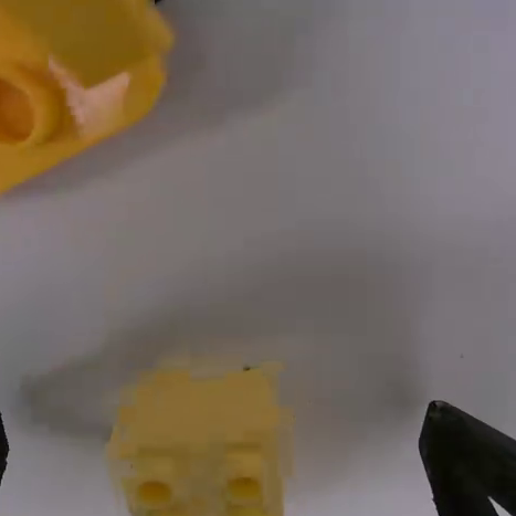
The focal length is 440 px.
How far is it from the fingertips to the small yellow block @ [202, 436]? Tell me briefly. Measured from the fingertips, the small yellow block @ [202, 436] is 18 mm away.
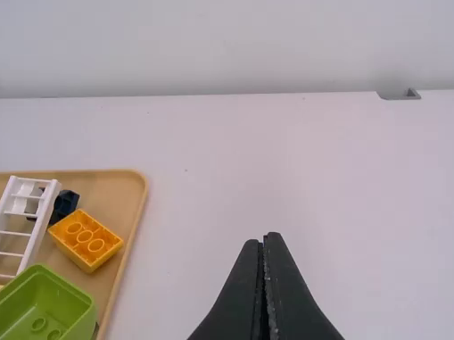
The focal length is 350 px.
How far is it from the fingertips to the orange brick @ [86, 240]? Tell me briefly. Measured from the fingertips, the orange brick @ [86, 240] is 253 mm away.
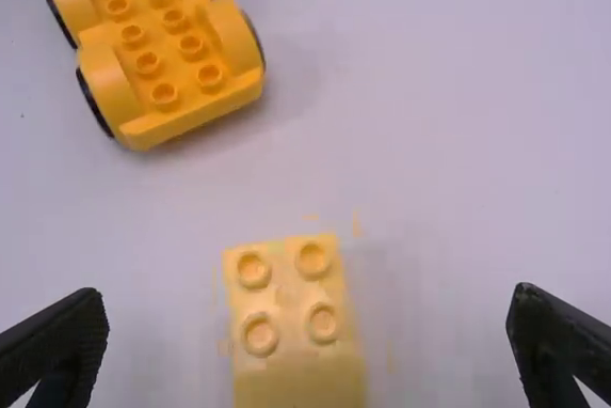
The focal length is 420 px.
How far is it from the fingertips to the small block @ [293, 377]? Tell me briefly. Measured from the fingertips, the small block @ [293, 377] is 16 mm away.
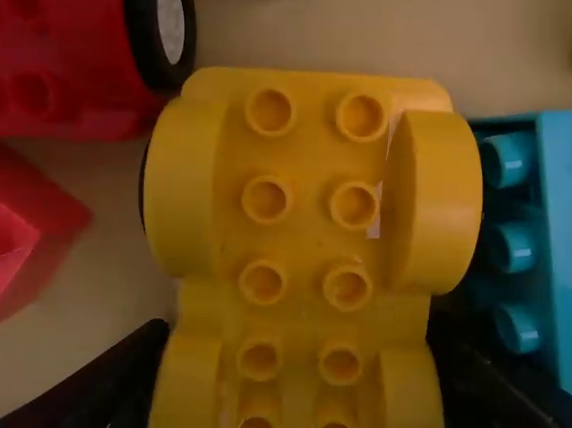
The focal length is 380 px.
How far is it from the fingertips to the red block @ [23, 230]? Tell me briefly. Measured from the fingertips, the red block @ [23, 230] is 67 mm away.
